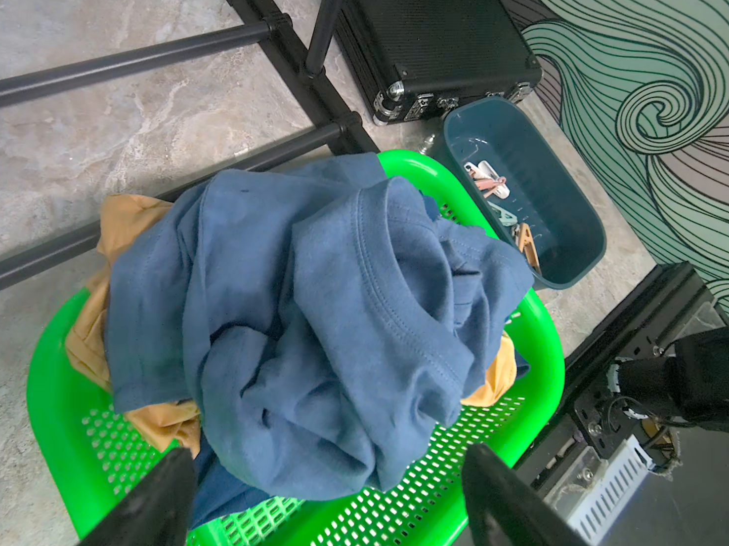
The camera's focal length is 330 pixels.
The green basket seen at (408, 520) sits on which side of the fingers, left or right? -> Right.
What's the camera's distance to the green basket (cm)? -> It's 25.0 centimeters away.
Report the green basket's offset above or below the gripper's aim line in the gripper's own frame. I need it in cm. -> Go 18.4 centimeters down.
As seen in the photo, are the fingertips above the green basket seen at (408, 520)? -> Yes.
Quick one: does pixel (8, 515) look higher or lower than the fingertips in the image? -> Pixel (8, 515) is lower in the image.
